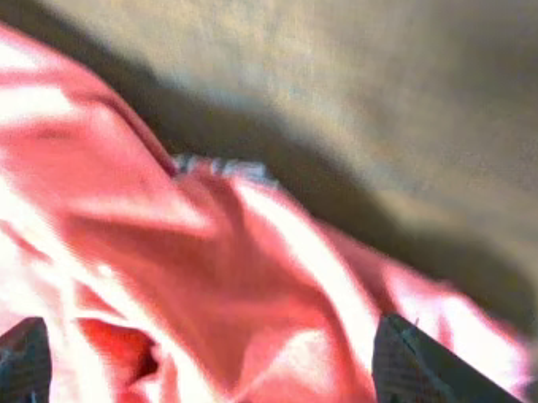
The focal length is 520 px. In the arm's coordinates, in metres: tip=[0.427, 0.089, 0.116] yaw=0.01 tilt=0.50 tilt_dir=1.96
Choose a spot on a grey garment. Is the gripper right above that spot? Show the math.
Grey garment: pixel (440, 45)
Where the gripper would land: (264, 268)
Error right in the image ≈ 0.068 m
Error up in the image ≈ 0.089 m
Image right, in the arm's axes = (cos(yaw), sin(yaw)) = (cos(0.01), sin(0.01)) = (1.000, 0.010)
Image up, in the arm's axes = (-sin(yaw), cos(yaw)) = (-0.010, 1.000)
Move = error right × image right + error up × image up = 0.068 × (1.000, 0.010) + 0.089 × (-0.010, 1.000) = (0.067, 0.090) m
New position = tip + move = (0.427, 0.089) + (0.067, 0.090) = (0.494, 0.179) m
Distance to move = √(0.067² + 0.090²) = 0.112 m
Lined up (within 0.02 m)? 0.112 ≥ 0.02, so no
